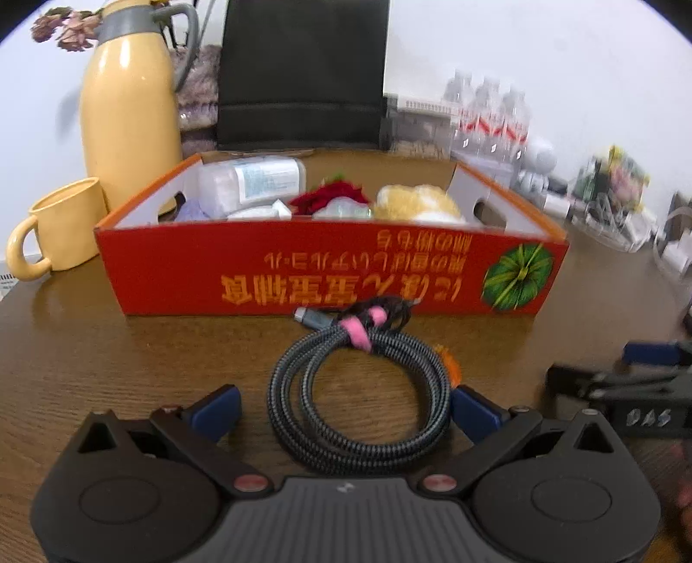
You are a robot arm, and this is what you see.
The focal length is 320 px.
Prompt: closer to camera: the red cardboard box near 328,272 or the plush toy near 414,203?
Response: red cardboard box

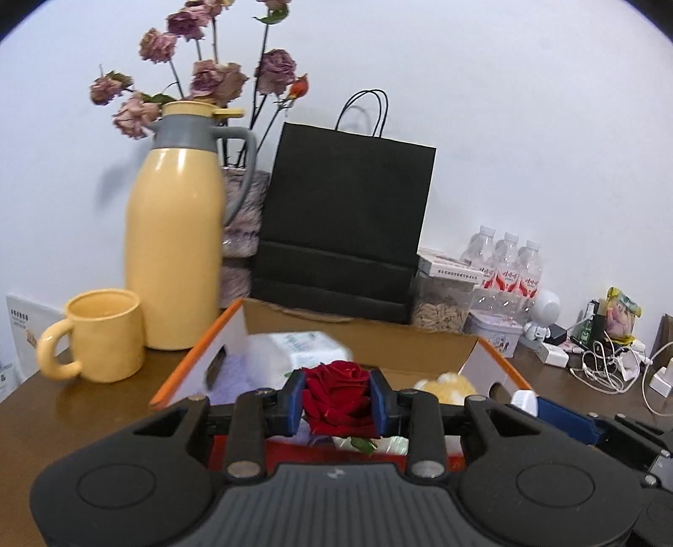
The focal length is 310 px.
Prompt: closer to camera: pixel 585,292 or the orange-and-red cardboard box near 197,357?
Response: orange-and-red cardboard box near 197,357

